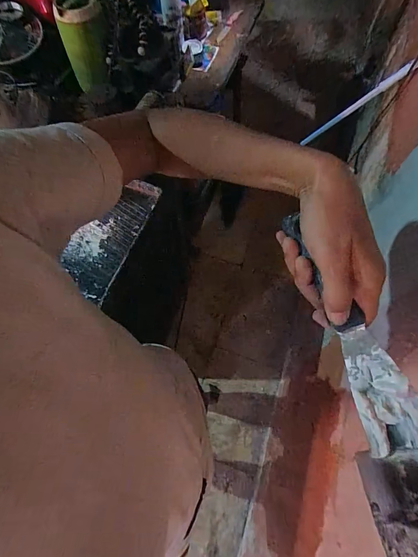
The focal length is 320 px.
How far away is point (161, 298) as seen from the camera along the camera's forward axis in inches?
66.57

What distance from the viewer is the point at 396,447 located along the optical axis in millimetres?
248

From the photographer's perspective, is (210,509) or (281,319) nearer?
(210,509)

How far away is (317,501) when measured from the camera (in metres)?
0.68

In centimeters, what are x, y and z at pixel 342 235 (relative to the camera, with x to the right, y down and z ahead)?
(9.4, -3.1, 22.6)

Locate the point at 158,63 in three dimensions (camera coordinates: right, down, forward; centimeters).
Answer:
(-14.1, -60.5, 84.2)

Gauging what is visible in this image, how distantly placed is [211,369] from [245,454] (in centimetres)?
35.0

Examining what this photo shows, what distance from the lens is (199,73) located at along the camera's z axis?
3.371 ft

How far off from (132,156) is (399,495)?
39.2cm

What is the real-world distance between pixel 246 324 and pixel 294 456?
56.8 centimetres

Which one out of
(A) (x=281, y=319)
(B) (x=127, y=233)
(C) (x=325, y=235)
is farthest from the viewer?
(A) (x=281, y=319)

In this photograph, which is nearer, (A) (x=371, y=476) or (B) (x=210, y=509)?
(A) (x=371, y=476)

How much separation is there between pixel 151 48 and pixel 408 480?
3.312 feet

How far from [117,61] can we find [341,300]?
945 mm

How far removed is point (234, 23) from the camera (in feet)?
3.70

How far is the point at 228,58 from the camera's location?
1049 millimetres

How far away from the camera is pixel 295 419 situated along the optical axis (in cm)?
129.0

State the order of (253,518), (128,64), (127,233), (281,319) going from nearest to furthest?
(127,233), (128,64), (253,518), (281,319)

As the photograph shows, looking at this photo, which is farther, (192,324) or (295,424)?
(192,324)

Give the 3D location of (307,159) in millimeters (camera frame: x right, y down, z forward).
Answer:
(77, -93, 243)

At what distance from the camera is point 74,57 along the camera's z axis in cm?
86.2

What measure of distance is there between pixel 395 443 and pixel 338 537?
1.431 feet

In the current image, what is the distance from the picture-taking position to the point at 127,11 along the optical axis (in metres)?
0.77
